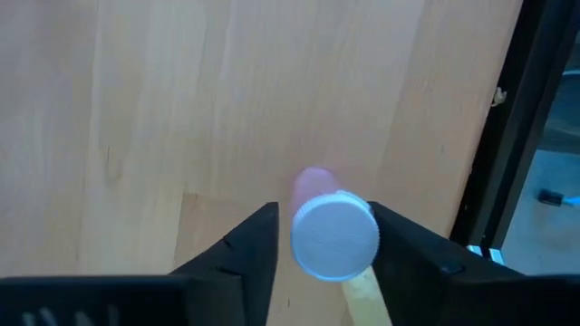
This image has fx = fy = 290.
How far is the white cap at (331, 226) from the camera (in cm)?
8.8
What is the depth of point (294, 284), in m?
0.159
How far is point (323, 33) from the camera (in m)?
0.136
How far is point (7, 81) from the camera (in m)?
0.131
